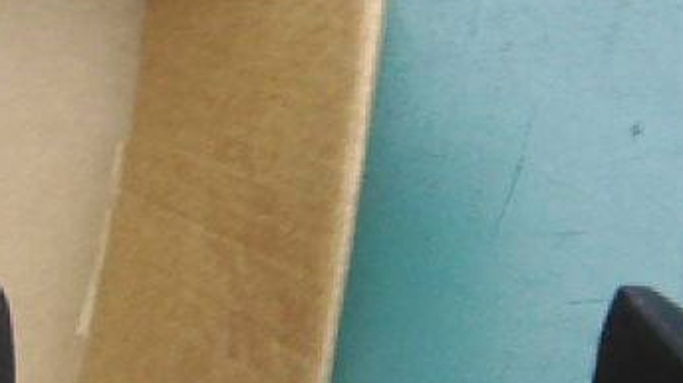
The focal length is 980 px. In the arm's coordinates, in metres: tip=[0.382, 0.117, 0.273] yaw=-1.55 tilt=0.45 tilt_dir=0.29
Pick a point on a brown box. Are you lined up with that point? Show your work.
Brown box: at (72, 74)
Going straight down, the gripper lands at: (348, 274)
Gap right in the image ≈ -0.097 m
Gap up in the image ≈ 0.050 m
Image right, in the arm's axes = (cos(yaw), sin(yaw)) = (cos(-1.55), sin(-1.55)) = (0.021, -1.000)
Image up, in the arm's axes = (-sin(yaw), cos(yaw)) = (1.000, 0.021)
Move = gap right · image right + gap up · image up = -0.097 · (0.021, -1.000) + 0.050 · (1.000, 0.021) = (0.048, 0.098) m
Target = tip + move = (0.382, 0.117) + (0.048, 0.098) = (0.430, 0.215) m
Distance to move = √(0.048² + 0.098²) = 0.109 m
Lined up (within 0.02 m)? 0.109 ≥ 0.02, so no
